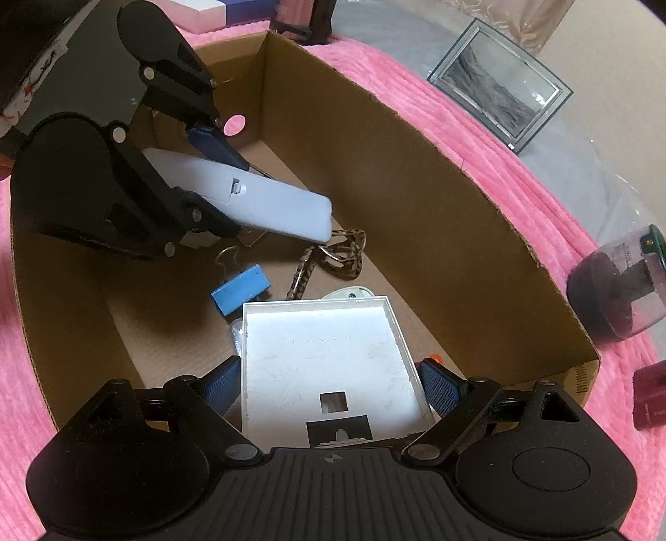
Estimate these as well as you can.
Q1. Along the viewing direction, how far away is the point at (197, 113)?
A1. 0.145 metres

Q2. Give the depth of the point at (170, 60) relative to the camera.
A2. 0.113 metres

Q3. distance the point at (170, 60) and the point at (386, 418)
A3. 0.203 metres

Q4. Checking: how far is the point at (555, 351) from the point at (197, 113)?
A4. 0.245 metres

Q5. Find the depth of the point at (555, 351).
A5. 0.142 metres

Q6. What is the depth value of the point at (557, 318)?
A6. 0.134 metres

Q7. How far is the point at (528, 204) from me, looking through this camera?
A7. 0.355 metres

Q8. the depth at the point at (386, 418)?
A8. 0.122 metres

